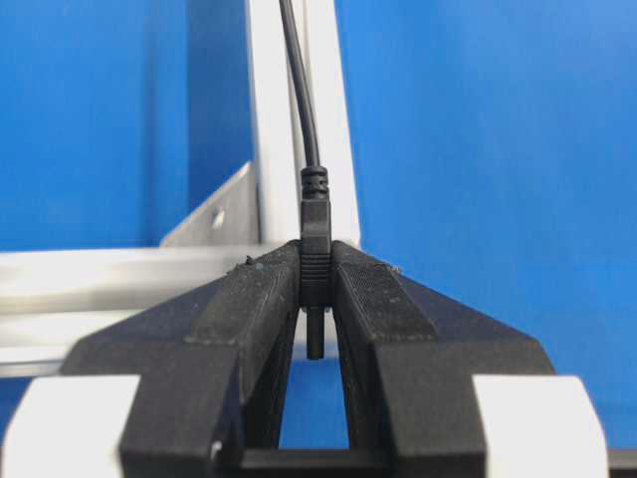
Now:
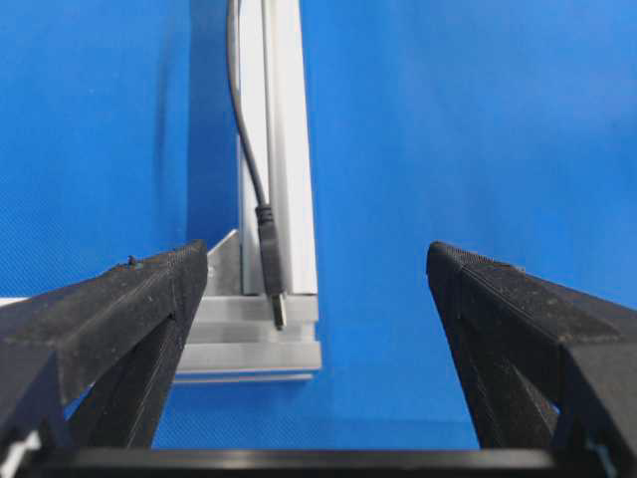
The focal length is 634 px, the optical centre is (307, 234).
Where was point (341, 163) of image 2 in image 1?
[384, 83]
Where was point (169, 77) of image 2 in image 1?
out of view
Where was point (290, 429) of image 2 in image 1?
[331, 422]
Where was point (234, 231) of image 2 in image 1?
[247, 166]
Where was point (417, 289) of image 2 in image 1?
[489, 236]
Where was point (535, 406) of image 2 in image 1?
on the gripper
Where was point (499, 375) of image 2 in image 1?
on the gripper
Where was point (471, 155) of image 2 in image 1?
[547, 69]
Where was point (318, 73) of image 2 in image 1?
out of view
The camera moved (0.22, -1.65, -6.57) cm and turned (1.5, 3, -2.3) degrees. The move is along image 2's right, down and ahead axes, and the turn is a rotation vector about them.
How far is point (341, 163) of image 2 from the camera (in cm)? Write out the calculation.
In image 1: (384, 83)
Lens distortion: small
With the camera's turn undone = (384, 83) rotated by (-1.5, -3, 2.3) degrees = (356, 104)
Disparity in y = 104 - 163 = -59 px
Pixels from centre = 104 - 234 = -130 px
Depth = (focal length * move down - pixels from centre * move ahead) / disparity = (634 * (-1.65) - (-130) * (-6.57)) / (-59) = (-1046.1 - 854.1) / (-59) = -1900.2 / (-59) = 32.2 cm
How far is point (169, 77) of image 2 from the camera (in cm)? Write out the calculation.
In image 1: out of view, so can't triangulate
Estimated depth: about 31.8 cm
